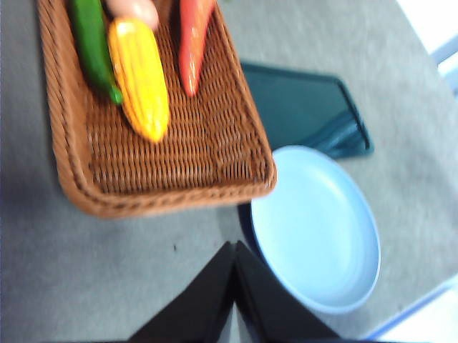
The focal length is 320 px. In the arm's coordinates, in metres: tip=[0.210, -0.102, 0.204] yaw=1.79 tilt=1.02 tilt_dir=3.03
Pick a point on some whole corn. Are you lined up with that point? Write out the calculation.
Whole corn: at (139, 75)
Spot straight below the gripper: (124, 323)
Error right in the picture ≈ -0.038 m, ignoring height (the point only appears right of the landing spot because of the viewpoint)
Error up in the picture ≈ 0.199 m
Picture right, in the arm's axes = (cos(yaw), sin(yaw)) = (cos(1.79), sin(1.79)) = (-0.217, 0.976)
Picture up, in the arm's axes = (-sin(yaw), cos(yaw)) = (-0.976, -0.217)
Move = error right × picture right + error up × picture up = -0.038 × (-0.217, 0.976) + 0.199 × (-0.976, -0.217) = (-0.186, -0.080) m
Target = tip + move = (0.210, -0.102) + (-0.186, -0.080) = (0.024, -0.182) m
Length of the move = √((-0.186)² + (-0.080)²) = 0.202 m
Lined up (within 0.02 m)? 0.202 ≥ 0.02, so no
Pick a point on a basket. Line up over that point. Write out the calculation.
Basket: at (179, 158)
Spot straight below the gripper: (124, 323)
Error right in the picture ≈ 0.024 m
Error up in the picture ≈ 0.159 m
Picture right, in the arm's axes = (cos(yaw), sin(yaw)) = (cos(1.79), sin(1.79)) = (-0.217, 0.976)
Picture up, in the arm's axes = (-sin(yaw), cos(yaw)) = (-0.976, -0.217)
Move = error right × picture right + error up × picture up = 0.024 × (-0.217, 0.976) + 0.159 × (-0.976, -0.217) = (-0.160, -0.011) m
Target = tip + move = (0.210, -0.102) + (-0.160, -0.011) = (0.050, -0.113) m
Length of the move = √((-0.160)² + (-0.011)²) = 0.160 m
Lined up before the move (within 0.02 m)? 0.160 ≥ 0.02, so no
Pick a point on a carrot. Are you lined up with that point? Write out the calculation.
Carrot: at (194, 39)
Spot straight below the gripper: (124, 323)
Error right in the picture ≈ 0.011 m
Error up in the picture ≈ 0.289 m
Picture right, in the arm's axes = (cos(yaw), sin(yaw)) = (cos(1.79), sin(1.79)) = (-0.217, 0.976)
Picture up, in the arm's axes = (-sin(yaw), cos(yaw)) = (-0.976, -0.217)
Move = error right × picture right + error up × picture up = 0.011 × (-0.217, 0.976) + 0.289 × (-0.976, -0.217) = (-0.284, -0.052) m
Target = tip + move = (0.210, -0.102) + (-0.284, -0.052) = (-0.074, -0.154) m
Length of the move = √((-0.284)² + (-0.052)²) = 0.289 m
Lined up (within 0.02 m)? 0.289 ≥ 0.02, so no
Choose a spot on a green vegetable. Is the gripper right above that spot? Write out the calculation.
Green vegetable: at (94, 46)
Spot straight below the gripper: (124, 323)
Error right in the picture ≈ -0.082 m
Error up in the picture ≈ 0.229 m
Picture right, in the arm's axes = (cos(yaw), sin(yaw)) = (cos(1.79), sin(1.79)) = (-0.217, 0.976)
Picture up, in the arm's axes = (-sin(yaw), cos(yaw)) = (-0.976, -0.217)
Move = error right × picture right + error up × picture up = -0.082 × (-0.217, 0.976) + 0.229 × (-0.976, -0.217) = (-0.206, -0.130) m
Target = tip + move = (0.210, -0.102) + (-0.206, -0.130) = (0.004, -0.232) m
Length of the move = √((-0.206)² + (-0.130)²) = 0.244 m
Lined up (within 0.02 m)? 0.244 ≥ 0.02, so no
